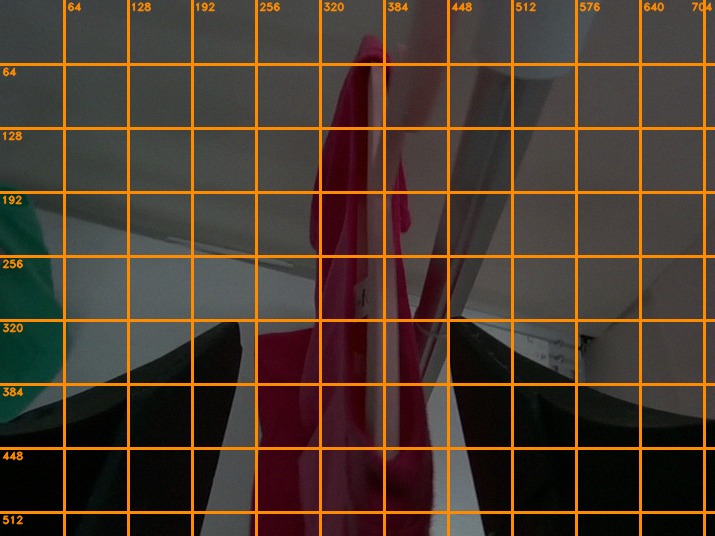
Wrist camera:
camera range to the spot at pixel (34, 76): 63.2 centimetres
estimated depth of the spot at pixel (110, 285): 74.2 centimetres
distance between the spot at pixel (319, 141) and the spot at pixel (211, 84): 15.8 centimetres
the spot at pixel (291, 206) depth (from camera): 70.7 centimetres
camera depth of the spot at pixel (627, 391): 63.8 centimetres
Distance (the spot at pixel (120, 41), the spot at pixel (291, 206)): 31.0 centimetres
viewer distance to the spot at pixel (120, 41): 55.7 centimetres
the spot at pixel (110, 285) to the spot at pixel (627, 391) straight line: 83.4 centimetres
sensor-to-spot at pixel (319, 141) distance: 59.7 centimetres
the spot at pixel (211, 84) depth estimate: 57.2 centimetres
